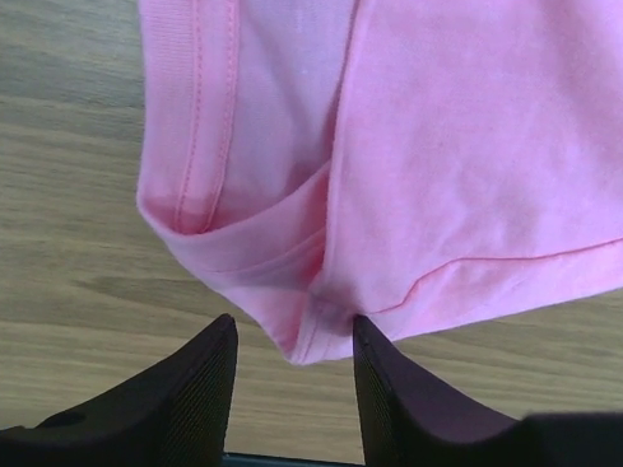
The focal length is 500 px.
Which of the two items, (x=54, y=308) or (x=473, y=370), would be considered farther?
(x=473, y=370)

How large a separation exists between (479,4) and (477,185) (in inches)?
1.81

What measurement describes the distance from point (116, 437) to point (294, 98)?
9.0 centimetres

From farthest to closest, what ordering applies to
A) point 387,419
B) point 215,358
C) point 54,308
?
point 54,308 > point 215,358 > point 387,419

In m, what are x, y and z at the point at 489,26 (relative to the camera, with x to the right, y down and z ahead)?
(0.041, -0.047, 0.116)

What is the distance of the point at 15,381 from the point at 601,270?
22.3 cm

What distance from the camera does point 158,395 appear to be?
8.5cm

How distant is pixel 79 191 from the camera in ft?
0.483

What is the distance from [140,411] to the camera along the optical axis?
0.077 m

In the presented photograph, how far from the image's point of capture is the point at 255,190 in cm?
14.0

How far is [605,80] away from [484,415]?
0.305ft

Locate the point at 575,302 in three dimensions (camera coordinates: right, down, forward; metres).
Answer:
(0.098, 0.026, 0.183)

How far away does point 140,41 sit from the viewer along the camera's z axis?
12.2 centimetres

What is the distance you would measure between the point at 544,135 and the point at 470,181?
2.2 cm

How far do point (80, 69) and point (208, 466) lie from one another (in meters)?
0.100

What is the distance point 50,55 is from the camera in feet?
0.405

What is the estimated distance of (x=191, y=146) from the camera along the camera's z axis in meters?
0.134

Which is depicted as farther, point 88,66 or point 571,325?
point 571,325

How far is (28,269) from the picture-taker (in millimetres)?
165

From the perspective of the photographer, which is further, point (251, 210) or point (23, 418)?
point (23, 418)

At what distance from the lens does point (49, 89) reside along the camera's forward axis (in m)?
0.128

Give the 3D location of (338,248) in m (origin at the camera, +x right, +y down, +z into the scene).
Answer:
(0.008, 0.004, 0.141)

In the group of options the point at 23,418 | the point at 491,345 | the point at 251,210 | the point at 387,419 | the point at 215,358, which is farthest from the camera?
the point at 23,418
